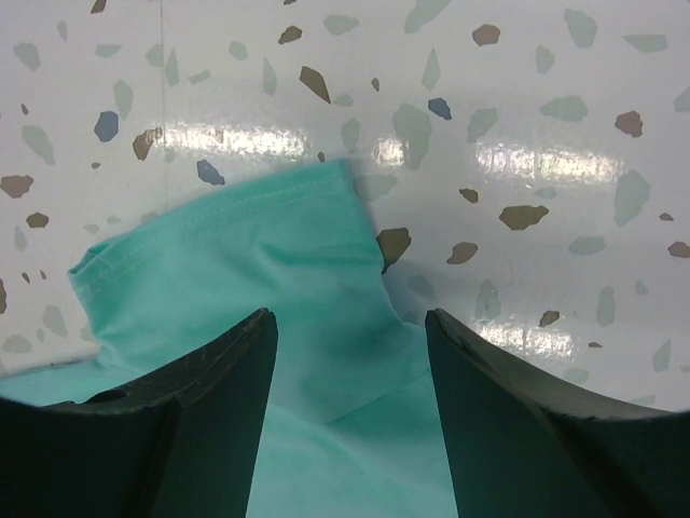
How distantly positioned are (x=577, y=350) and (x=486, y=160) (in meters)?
0.094

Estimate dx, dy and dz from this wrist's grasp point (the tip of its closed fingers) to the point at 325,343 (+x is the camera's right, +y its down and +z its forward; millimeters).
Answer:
(-13, 21, 65)

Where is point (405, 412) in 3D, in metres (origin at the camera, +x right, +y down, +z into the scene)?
(0.026, 0.073, 0.210)

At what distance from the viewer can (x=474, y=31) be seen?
6.54 inches

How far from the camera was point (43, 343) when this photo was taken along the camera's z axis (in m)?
0.243

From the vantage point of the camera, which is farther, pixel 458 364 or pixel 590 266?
pixel 590 266

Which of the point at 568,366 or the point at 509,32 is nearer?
the point at 509,32

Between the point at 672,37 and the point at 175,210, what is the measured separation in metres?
0.216

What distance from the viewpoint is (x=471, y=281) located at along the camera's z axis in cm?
19.0

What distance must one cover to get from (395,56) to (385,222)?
0.226 feet

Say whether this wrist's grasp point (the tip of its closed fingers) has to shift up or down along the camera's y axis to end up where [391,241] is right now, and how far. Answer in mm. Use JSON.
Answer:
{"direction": "up", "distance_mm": 29}

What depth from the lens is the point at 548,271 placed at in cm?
18.3

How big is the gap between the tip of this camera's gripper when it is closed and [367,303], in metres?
0.052

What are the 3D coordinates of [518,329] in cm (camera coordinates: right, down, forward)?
(7.4, 2.9, 19.2)

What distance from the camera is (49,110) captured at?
20.7 cm

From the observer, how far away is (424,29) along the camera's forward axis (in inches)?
6.66

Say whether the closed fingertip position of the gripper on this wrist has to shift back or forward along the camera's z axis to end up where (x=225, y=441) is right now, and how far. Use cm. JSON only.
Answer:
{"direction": "back", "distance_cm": 5.8}

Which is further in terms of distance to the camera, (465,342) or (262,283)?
(262,283)

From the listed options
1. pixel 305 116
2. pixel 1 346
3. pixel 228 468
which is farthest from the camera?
pixel 1 346

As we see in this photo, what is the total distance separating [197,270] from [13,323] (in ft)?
0.431

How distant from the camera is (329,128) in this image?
0.185m

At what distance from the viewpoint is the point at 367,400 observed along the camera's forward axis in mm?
212

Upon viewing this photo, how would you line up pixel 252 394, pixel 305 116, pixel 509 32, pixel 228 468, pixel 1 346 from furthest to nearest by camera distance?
pixel 1 346
pixel 305 116
pixel 509 32
pixel 252 394
pixel 228 468

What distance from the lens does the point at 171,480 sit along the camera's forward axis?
0.065 metres

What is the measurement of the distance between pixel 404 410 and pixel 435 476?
0.123ft

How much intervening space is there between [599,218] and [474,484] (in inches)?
5.15

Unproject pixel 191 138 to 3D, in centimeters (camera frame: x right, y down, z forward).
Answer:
(-7.6, -5.9, 19.8)
